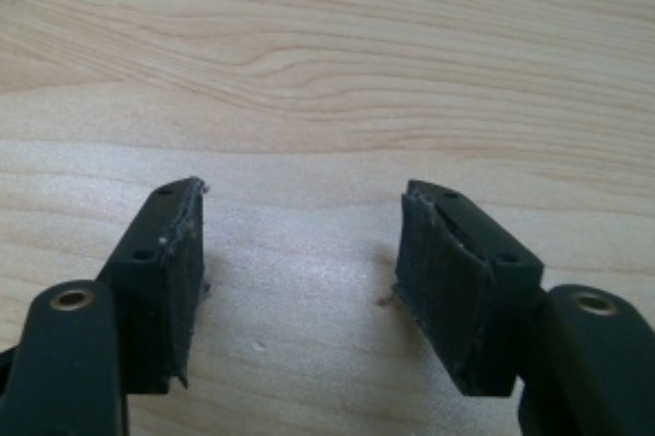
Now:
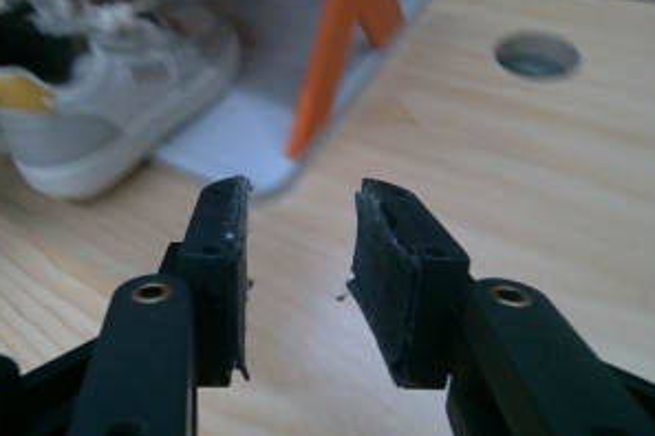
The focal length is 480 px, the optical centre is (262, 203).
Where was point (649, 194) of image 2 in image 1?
out of view
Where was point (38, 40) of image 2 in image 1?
moved
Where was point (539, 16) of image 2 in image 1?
out of view
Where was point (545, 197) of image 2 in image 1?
out of view
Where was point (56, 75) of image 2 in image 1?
moved
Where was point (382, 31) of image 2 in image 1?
out of view
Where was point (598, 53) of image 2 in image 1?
out of view
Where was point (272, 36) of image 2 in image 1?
out of view
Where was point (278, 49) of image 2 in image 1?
out of view
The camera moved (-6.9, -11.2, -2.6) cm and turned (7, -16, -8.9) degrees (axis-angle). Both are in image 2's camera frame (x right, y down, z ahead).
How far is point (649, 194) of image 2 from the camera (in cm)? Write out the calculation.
Same point in image 1: out of view, so can't triangulate
Depth by eye ~ 22.6 cm
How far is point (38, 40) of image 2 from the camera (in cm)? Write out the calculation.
Same point in image 1: it moved, so can't triangulate
Depth by eye ~ 22.8 cm
